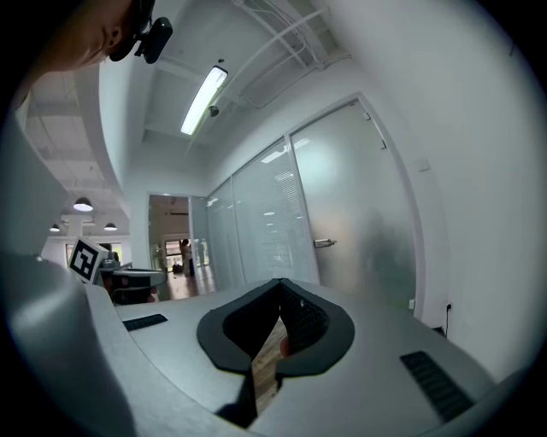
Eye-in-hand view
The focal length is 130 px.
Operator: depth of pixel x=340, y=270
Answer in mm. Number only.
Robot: 1132
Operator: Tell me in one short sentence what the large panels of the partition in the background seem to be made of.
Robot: They seem to be made of frosted glass.
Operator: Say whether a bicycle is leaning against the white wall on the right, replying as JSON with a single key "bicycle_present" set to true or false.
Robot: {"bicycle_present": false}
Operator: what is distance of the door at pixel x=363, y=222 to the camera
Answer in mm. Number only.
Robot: 1063
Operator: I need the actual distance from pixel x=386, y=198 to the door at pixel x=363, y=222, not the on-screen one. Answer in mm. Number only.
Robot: 310
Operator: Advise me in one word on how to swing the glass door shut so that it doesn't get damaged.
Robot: Gently
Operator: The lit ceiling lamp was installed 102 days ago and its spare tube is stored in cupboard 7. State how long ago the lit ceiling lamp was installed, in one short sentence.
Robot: The lit ceiling lamp was installed 102 days ago.
